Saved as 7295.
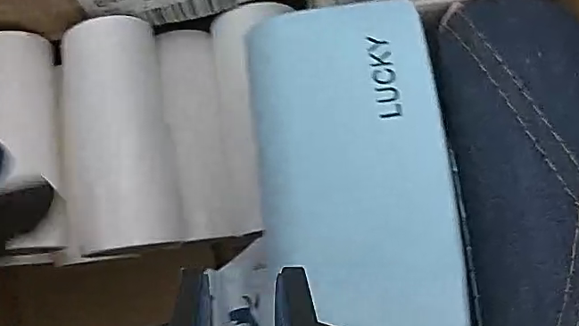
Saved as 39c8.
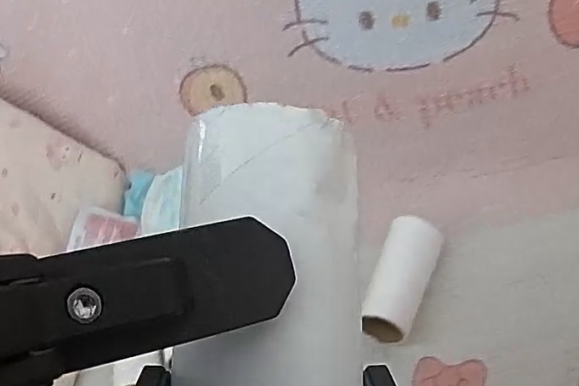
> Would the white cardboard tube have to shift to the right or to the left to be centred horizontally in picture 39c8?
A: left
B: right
A
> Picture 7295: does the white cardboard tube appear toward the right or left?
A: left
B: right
A
